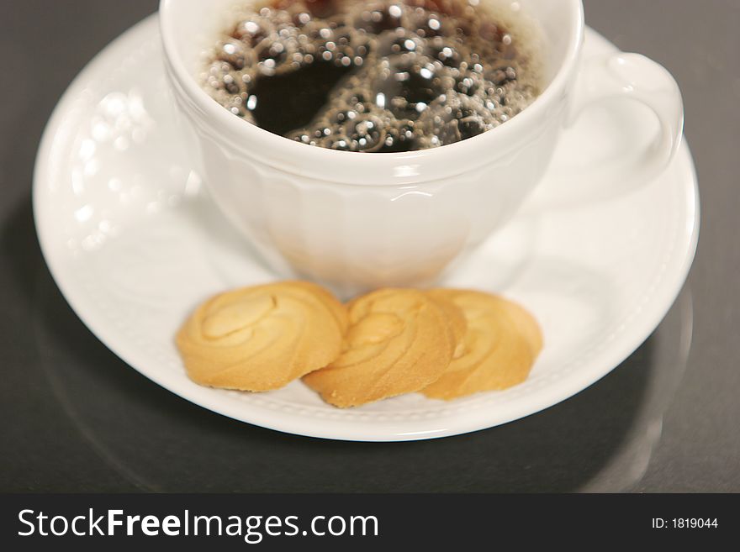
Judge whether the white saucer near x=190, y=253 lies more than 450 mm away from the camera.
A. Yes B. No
B
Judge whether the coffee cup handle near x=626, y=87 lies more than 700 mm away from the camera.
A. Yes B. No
B
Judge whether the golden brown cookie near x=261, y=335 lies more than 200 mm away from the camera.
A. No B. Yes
B
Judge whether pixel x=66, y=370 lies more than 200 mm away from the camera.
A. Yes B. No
A
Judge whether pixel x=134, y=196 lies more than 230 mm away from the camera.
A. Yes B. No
A
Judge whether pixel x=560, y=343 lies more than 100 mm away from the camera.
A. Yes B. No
A
